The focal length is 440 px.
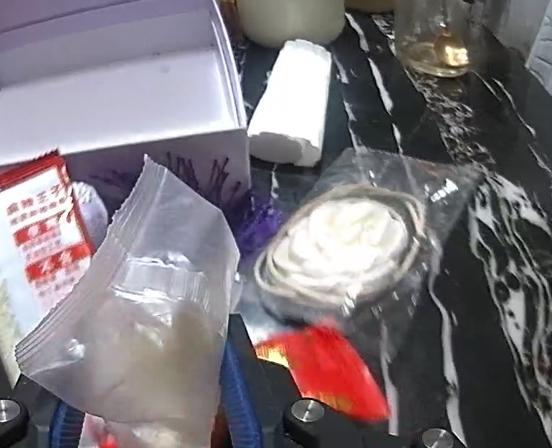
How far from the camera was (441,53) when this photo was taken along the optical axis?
0.323 m

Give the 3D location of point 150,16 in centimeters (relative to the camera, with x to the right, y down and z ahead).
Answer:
(-10.1, -18.0, 34.1)

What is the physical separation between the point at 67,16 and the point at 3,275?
0.273 metres

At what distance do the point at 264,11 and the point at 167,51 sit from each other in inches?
3.78

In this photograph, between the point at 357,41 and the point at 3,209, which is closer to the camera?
the point at 3,209

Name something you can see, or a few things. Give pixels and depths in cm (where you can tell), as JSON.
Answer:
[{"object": "white roll", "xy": [294, 108], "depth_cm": 26.7}, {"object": "white coil", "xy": [338, 251], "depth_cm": 19.5}, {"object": "spoon", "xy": [449, 46], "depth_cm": 31.7}, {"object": "red packet", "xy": [330, 366], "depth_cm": 14.9}, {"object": "red-and-white sachet", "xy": [29, 237], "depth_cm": 16.2}, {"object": "clear zip bag", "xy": [151, 294]}]

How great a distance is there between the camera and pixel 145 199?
0.120 metres

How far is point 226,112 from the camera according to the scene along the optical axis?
0.965ft

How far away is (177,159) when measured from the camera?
0.195 m

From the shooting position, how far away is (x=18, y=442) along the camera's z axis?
6.5 centimetres

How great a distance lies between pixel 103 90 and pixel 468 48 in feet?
0.994

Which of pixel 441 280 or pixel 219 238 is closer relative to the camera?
pixel 219 238

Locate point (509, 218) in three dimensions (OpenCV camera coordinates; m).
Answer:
(0.138, -0.002, 0.232)

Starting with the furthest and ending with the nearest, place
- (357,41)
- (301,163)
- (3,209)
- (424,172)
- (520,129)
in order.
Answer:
(357,41) → (520,129) → (301,163) → (424,172) → (3,209)

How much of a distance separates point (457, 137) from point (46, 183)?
254mm

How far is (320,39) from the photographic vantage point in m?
0.350

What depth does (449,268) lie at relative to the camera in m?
0.210

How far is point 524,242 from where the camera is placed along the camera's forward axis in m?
0.220
